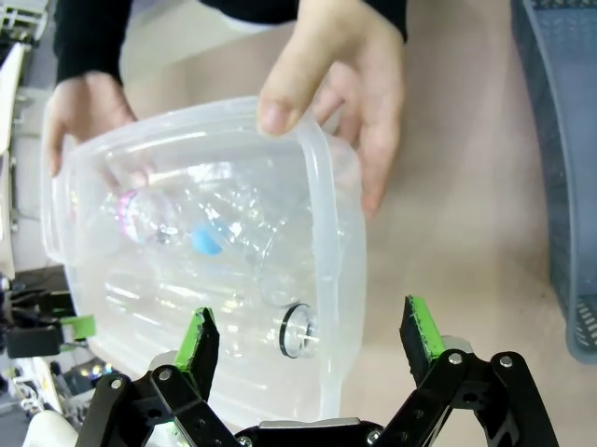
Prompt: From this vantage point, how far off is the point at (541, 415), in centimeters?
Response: 6.3 centimeters

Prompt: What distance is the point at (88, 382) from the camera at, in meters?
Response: 1.681 meters

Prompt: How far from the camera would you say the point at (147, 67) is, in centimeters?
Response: 164.8 centimeters

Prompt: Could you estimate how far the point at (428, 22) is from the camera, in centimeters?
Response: 28.2 centimeters

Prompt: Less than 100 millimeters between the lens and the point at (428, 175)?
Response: no

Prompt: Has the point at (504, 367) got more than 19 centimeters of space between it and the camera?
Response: no

